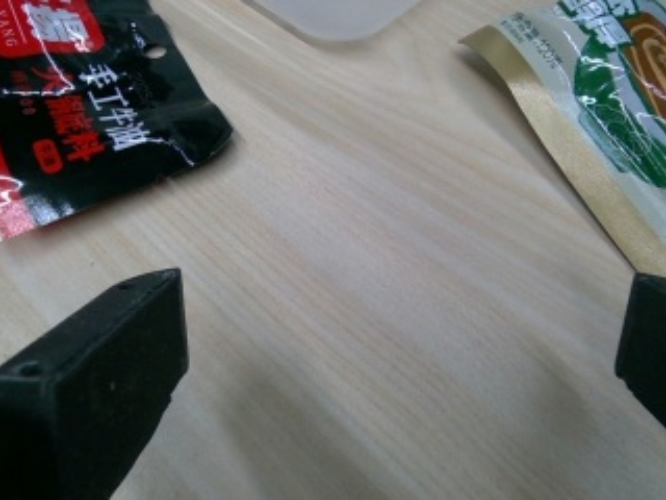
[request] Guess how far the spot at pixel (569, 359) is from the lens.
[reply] 10.7 cm, roughly.
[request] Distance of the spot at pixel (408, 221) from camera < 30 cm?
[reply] yes
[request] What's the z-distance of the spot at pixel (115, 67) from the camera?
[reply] I'd estimate 15.2 cm.
